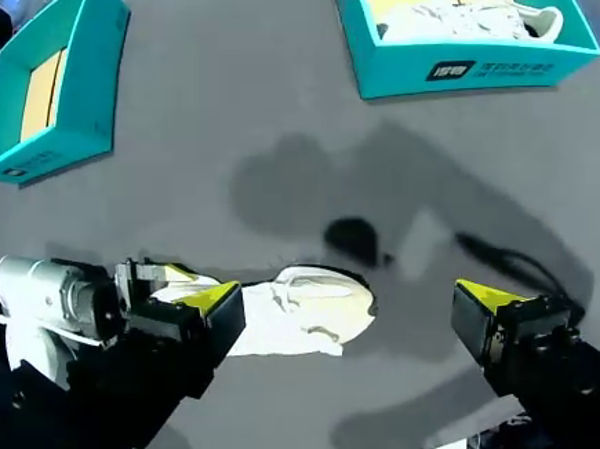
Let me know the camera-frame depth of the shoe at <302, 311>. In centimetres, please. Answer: 32.7 cm
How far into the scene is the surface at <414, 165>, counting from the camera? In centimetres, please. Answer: 36.1 cm
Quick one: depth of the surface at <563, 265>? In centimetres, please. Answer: 33.8 cm
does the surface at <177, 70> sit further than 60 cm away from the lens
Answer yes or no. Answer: No
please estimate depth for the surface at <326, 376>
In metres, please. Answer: 0.382 m
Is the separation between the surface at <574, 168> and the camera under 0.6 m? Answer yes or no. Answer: Yes
